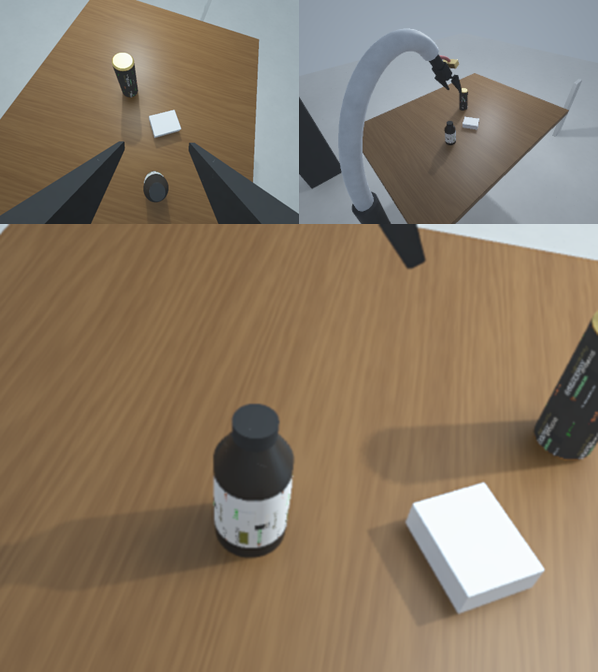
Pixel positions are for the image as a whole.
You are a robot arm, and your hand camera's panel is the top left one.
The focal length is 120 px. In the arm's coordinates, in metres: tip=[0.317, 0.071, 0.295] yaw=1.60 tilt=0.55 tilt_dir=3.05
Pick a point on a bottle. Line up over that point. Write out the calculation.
Bottle: pixel (156, 188)
Going straight down, the gripper lands at: (150, 155)
Error right in the picture ≈ 0.010 m
Error up in the picture ≈ -0.064 m
Picture right, in the arm's axes = (cos(yaw), sin(yaw)) = (cos(1.60), sin(1.60)) = (-0.029, 1.000)
Picture up, in the arm's axes = (-sin(yaw), cos(yaw)) = (-1.000, -0.029)
Move = error right · picture right + error up · picture up = 0.010 · (-0.029, 1.000) + (-0.064) · (-1.000, -0.029) = (0.064, 0.012) m
New position = tip + move = (0.317, 0.071) + (0.064, 0.012) = (0.381, 0.083) m
Distance to move = √(0.064² + 0.012²) = 0.065 m
Lined up to begin with (within 0.02 m)? 0.065 ≥ 0.02, so no
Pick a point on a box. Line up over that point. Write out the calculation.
Box: pixel (164, 123)
Going straight down, the gripper lands at: (150, 155)
Error right in the picture ≈ 0.038 m
Error up in the picture ≈ 0.092 m
Picture right, in the arm's axes = (cos(yaw), sin(yaw)) = (cos(1.60), sin(1.60)) = (-0.029, 1.000)
Picture up, in the arm's axes = (-sin(yaw), cos(yaw)) = (-1.000, -0.029)
Move = error right · picture right + error up · picture up = 0.038 · (-0.029, 1.000) + 0.092 · (-1.000, -0.029) = (-0.093, 0.035) m
New position = tip + move = (0.317, 0.071) + (-0.093, 0.035) = (0.224, 0.106) m
Distance to move = √((-0.093)² + 0.035²) = 0.099 m
Lined up to begin with (within 0.02 m)? 0.099 ≥ 0.02, so no
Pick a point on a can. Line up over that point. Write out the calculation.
Can: pixel (125, 73)
Going straight down, the gripper lands at: (150, 155)
Error right in the picture ≈ -0.070 m
Error up in the picture ≈ 0.186 m
Picture right, in the arm's axes = (cos(yaw), sin(yaw)) = (cos(1.60), sin(1.60)) = (-0.029, 1.000)
Picture up, in the arm's axes = (-sin(yaw), cos(yaw)) = (-1.000, -0.029)
Move = error right · picture right + error up · picture up = -0.070 · (-0.029, 1.000) + 0.186 · (-1.000, -0.029) = (-0.184, -0.075) m
New position = tip + move = (0.317, 0.071) + (-0.184, -0.075) = (0.133, -0.004) m
Distance to move = √((-0.184)² + (-0.075)²) = 0.199 m
Lined up to begin with (within 0.02 m)? 0.199 ≥ 0.02, so no
